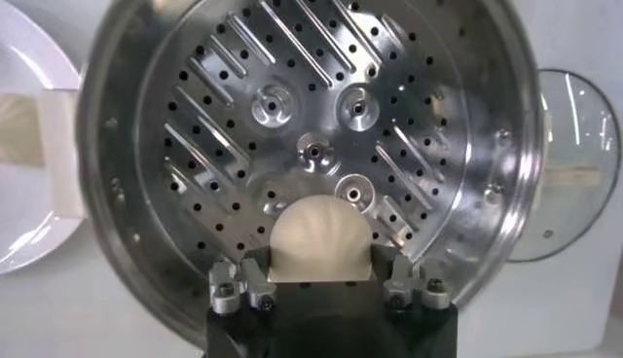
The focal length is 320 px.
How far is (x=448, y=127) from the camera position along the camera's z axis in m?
0.284

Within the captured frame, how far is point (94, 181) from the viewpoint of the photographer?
0.629 feet

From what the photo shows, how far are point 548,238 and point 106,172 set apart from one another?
593 mm

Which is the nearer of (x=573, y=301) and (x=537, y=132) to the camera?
(x=537, y=132)

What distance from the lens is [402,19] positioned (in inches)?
10.38

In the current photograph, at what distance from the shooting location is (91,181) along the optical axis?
0.191 m

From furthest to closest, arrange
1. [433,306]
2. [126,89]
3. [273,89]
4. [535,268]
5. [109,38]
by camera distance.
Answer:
1. [535,268]
2. [273,89]
3. [126,89]
4. [109,38]
5. [433,306]

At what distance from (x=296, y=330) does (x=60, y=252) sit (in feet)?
1.339

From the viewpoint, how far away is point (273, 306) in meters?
0.147

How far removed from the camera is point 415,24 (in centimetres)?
26.5

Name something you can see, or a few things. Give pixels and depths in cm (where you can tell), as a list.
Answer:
- pleated baozi (319, 238)
- steel tray (311, 136): 26.9 cm

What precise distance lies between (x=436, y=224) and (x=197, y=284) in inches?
8.44

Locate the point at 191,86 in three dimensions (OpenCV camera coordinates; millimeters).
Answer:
(-95, -77, 249)

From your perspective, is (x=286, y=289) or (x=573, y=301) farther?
(x=573, y=301)

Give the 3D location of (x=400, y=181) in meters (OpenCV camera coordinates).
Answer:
(0.077, -0.003, 0.286)

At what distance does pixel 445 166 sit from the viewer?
290 mm

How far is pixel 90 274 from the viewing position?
16.08 inches

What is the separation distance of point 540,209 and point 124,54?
0.561 m
